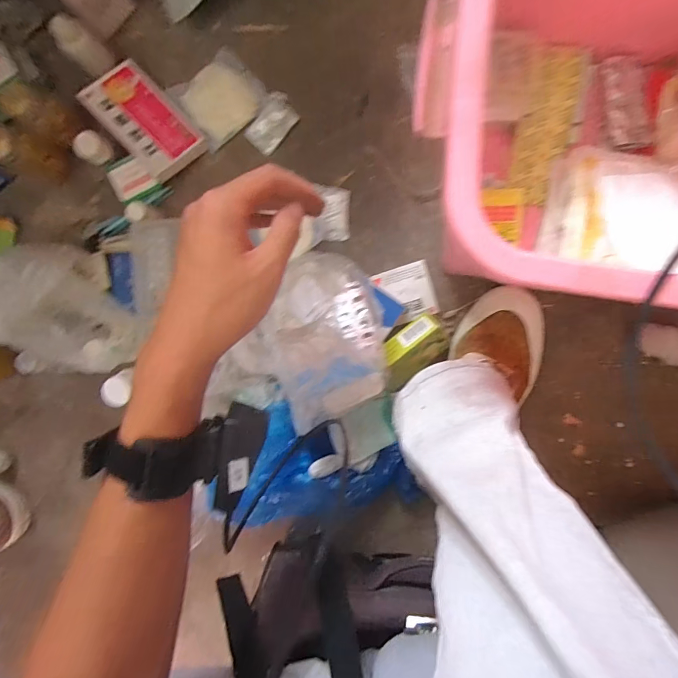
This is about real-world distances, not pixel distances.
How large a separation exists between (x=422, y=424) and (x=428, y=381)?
4.9 centimetres

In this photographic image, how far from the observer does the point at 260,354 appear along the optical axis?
1.483ft

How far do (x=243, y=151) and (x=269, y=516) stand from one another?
0.469 meters

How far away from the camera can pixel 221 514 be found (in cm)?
46.7

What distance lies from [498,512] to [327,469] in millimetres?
297

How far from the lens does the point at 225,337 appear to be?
0.235m

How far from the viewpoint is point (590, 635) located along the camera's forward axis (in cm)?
16.9

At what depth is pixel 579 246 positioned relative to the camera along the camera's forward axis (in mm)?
419

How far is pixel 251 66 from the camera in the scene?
1.646ft

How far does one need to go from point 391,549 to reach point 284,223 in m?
0.466

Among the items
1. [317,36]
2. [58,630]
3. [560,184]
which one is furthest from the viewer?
[317,36]

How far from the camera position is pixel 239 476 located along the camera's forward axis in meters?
0.264

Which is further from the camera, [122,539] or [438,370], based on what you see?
[438,370]

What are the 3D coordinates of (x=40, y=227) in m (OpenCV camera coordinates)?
(-0.410, -0.153, 0.535)

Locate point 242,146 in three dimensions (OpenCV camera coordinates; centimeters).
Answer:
(-12.8, -25.5, 51.6)

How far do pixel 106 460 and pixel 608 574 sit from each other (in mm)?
290

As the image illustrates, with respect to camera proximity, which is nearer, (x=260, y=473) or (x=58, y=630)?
(x=58, y=630)

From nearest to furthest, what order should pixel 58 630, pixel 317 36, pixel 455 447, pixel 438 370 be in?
pixel 58 630
pixel 455 447
pixel 438 370
pixel 317 36

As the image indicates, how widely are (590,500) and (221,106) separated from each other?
70.3cm

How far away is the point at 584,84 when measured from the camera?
439 millimetres

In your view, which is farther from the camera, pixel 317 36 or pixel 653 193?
pixel 317 36

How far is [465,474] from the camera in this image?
273 millimetres

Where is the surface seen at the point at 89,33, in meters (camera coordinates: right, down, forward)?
(-0.304, -0.373, 0.474)
